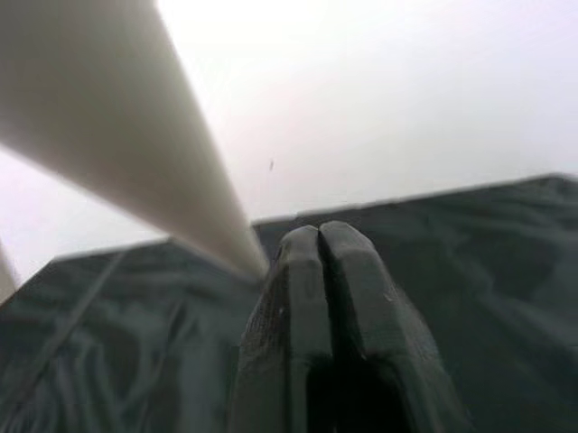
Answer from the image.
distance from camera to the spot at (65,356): 14.2 inches
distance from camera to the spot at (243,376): 2.4 inches
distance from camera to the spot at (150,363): 13.2 inches
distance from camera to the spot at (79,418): 11.6 inches
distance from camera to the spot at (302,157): 21.1 inches
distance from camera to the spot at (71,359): 14.0 inches
